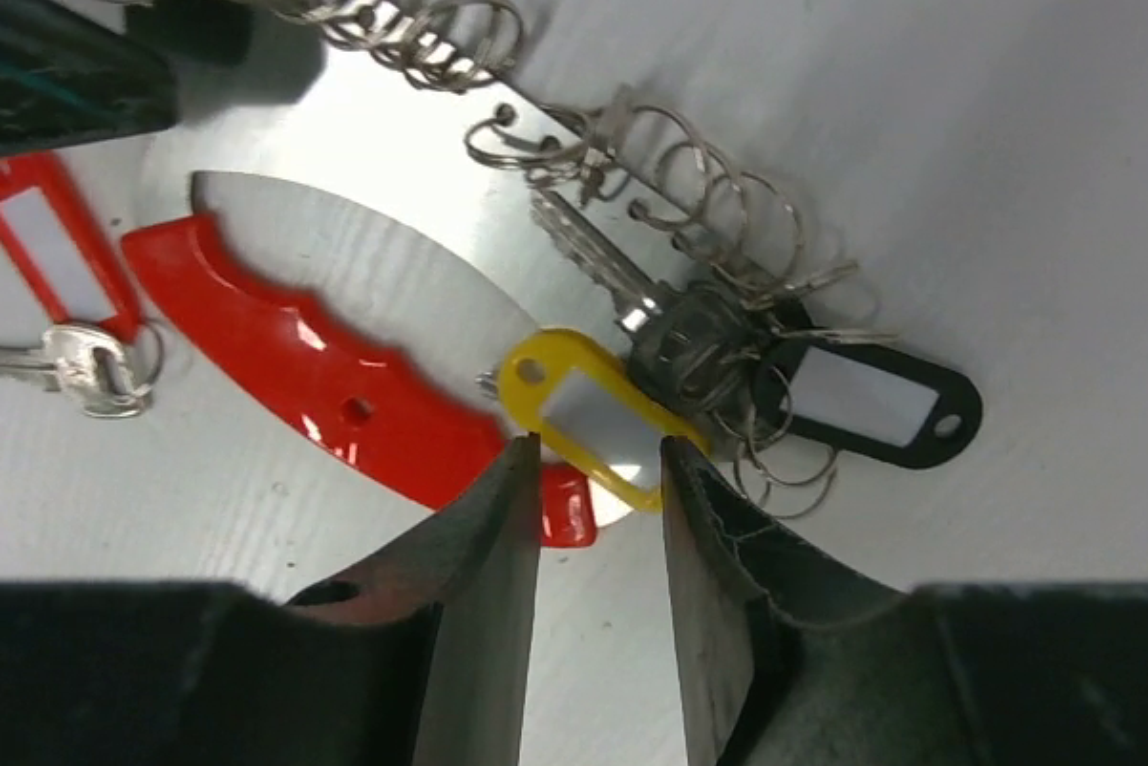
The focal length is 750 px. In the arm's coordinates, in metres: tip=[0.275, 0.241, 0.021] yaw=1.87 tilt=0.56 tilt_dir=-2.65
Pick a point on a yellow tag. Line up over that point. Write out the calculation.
Yellow tag: pixel (562, 386)
Spot straight below the gripper: (605, 438)
Offset right in the image ≈ -0.009 m
Offset up in the image ≈ 0.012 m
Image right, in the arm's axes = (cos(yaw), sin(yaw)) = (cos(1.87), sin(1.87)) = (-0.295, 0.956)
Image up, in the arm's axes = (-sin(yaw), cos(yaw)) = (-0.956, -0.295)
Move = offset right × image right + offset up × image up = -0.009 × (-0.295, 0.956) + 0.012 × (-0.956, -0.295) = (-0.009, -0.012) m
New position = tip + move = (0.275, 0.241) + (-0.009, -0.012) = (0.266, 0.229) m
Distance to move = √((-0.009)² + (-0.012)²) = 0.015 m
Lined up before the move (within 0.02 m)? 0.015 < 0.02, so yes
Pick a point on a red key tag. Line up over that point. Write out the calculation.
Red key tag: pixel (52, 237)
Spot straight below the gripper: (605, 438)
Offset right in the image ≈ -0.119 m
Offset up in the image ≈ 0.040 m
Image right, in the arm's axes = (cos(yaw), sin(yaw)) = (cos(1.87), sin(1.87)) = (-0.295, 0.956)
Image up, in the arm's axes = (-sin(yaw), cos(yaw)) = (-0.956, -0.295)
Move = offset right × image right + offset up × image up = -0.119 × (-0.295, 0.956) + 0.040 × (-0.956, -0.295) = (-0.003, -0.126) m
New position = tip + move = (0.275, 0.241) + (-0.003, -0.126) = (0.272, 0.115) m
Distance to move = √((-0.003)² + (-0.126)²) = 0.126 m
Lined up before the move (within 0.02 m)? 0.126 ≥ 0.02, so no
